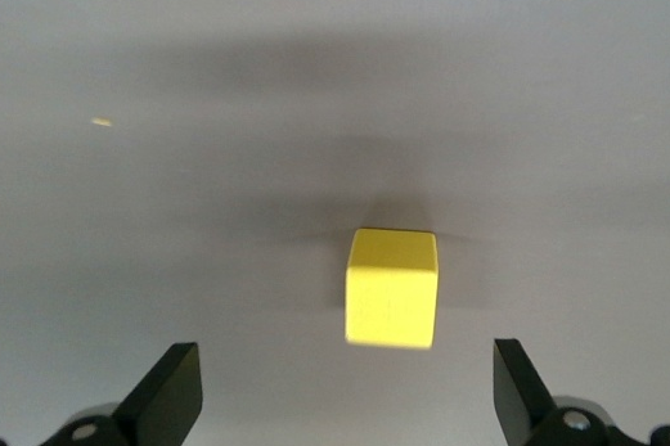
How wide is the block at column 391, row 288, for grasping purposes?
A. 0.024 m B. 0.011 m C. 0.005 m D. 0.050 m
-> D. 0.050 m
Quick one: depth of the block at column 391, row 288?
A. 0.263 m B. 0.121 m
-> A. 0.263 m
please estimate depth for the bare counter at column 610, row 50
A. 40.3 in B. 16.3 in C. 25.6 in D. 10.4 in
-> D. 10.4 in
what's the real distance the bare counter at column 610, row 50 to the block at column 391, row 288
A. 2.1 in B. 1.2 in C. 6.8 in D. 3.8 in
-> C. 6.8 in
